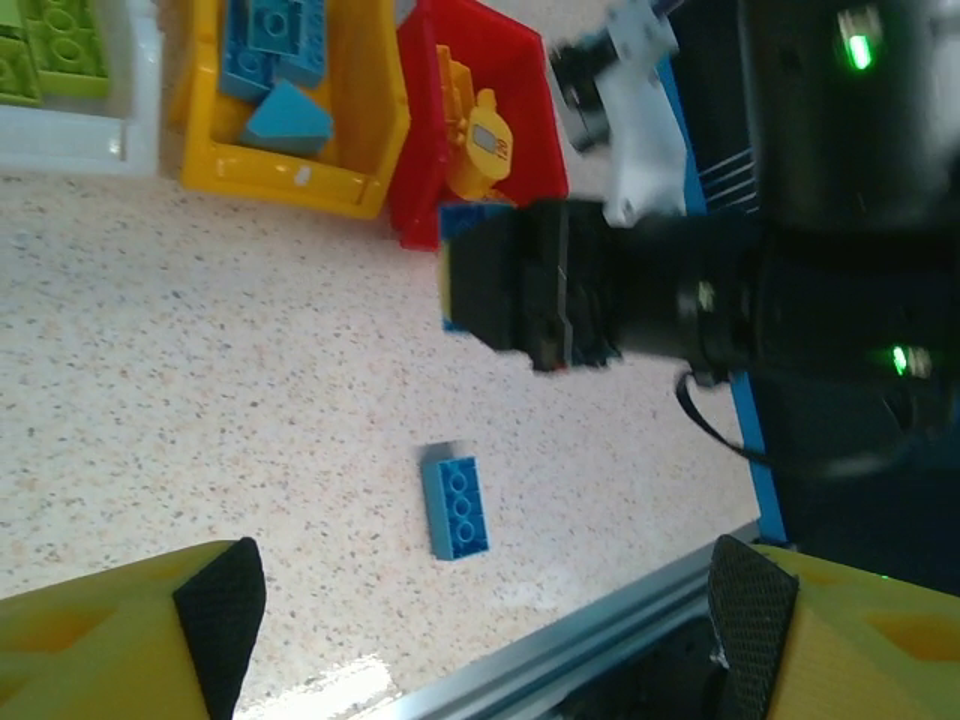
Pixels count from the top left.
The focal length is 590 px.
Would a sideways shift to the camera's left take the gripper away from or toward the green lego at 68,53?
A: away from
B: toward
B: toward
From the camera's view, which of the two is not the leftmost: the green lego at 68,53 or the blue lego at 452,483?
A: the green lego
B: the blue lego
B: the blue lego
